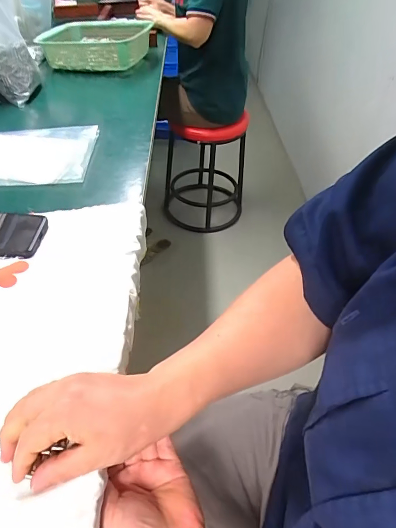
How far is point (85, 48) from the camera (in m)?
0.941
